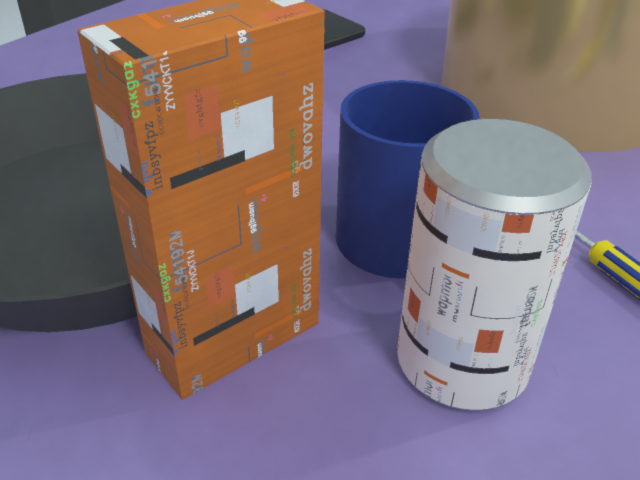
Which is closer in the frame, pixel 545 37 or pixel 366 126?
pixel 366 126

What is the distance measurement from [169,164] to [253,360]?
131 mm

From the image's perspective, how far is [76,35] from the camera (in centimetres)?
66.2

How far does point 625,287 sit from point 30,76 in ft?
1.63

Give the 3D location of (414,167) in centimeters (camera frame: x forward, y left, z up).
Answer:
(34.8, -4.8, 3.7)

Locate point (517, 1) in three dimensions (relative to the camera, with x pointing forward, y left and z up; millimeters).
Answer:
(463, -133, 161)

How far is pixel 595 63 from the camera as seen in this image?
1.521 ft

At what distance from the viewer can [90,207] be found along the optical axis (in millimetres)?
437

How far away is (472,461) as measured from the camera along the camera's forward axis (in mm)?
302

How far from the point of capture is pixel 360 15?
0.71 m

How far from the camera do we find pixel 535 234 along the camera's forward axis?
254mm

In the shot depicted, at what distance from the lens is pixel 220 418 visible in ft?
1.04

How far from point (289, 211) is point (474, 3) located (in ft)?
0.91

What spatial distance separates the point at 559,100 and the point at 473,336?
0.866ft

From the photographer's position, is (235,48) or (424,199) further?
(424,199)

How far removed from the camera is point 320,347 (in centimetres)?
35.3

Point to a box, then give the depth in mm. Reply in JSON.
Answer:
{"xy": [214, 175], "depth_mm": 266}

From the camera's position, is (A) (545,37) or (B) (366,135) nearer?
(B) (366,135)
